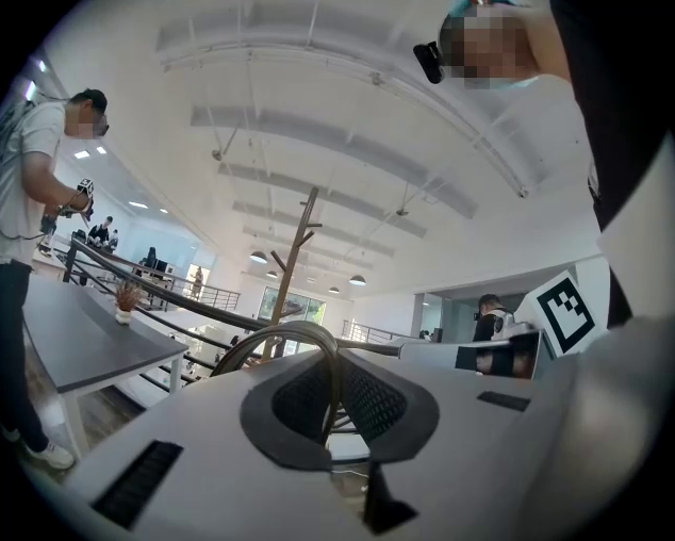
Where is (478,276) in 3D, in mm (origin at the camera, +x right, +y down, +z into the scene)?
(2779, 114, 2585)

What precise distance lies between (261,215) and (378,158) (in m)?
3.789

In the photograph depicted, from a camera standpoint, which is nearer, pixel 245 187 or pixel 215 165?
pixel 215 165

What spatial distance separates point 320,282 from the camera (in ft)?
25.011

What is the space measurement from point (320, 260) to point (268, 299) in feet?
10.385

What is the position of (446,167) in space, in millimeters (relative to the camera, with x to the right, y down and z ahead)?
(1817, -1712, 2113)

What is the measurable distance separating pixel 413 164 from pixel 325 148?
149.4cm

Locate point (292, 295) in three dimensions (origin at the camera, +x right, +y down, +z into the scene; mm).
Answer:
(-2191, 1216, 7569)

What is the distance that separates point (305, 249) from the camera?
20.709ft

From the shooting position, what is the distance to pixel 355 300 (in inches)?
290.04

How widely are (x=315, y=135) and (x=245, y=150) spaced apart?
1.644m

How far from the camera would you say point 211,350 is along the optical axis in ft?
15.540

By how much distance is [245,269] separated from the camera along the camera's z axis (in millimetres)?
6572

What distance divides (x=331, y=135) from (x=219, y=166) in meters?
2.864

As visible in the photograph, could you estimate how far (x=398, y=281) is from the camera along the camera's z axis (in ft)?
16.073

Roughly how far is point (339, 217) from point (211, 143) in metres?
3.543

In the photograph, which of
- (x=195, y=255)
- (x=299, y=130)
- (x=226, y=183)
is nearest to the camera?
(x=299, y=130)

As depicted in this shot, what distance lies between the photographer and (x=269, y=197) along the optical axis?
4.051m

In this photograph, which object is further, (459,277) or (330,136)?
(459,277)

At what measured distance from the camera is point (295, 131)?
6.750 ft

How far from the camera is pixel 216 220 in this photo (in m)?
4.055

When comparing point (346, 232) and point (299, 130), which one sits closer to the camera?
point (299, 130)

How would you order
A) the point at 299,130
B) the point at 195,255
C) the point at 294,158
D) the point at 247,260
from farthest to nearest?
the point at 247,260
the point at 195,255
the point at 294,158
the point at 299,130
